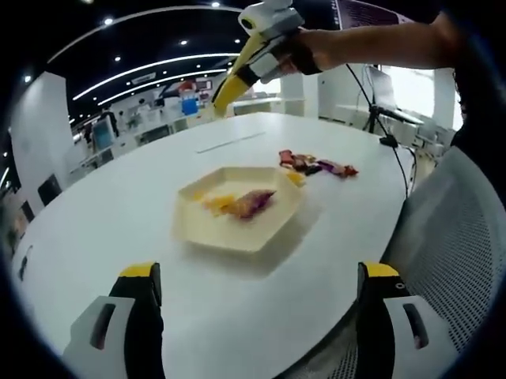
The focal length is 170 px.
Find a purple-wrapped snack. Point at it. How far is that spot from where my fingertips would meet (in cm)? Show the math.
Where the fingertips would meet: at (255, 257), depth ≈ 12.4 cm
Purple-wrapped snack: at (254, 201), depth ≈ 25.8 cm
Forward = object depth - fingertip depth = 25.8 - 12.4 = 13.4 cm
Right of the fingertips ≈ -0.5 cm
Down from the fingertips ≈ -3.7 cm
Distance = sqrt(forward^2 + right^2 + down^2) = sqrt(13.4^2 + (-0.5)^2 + (-3.7)^2) = 13.9 cm
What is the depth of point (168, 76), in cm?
449.0
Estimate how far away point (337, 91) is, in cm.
380.1
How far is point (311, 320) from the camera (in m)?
0.124
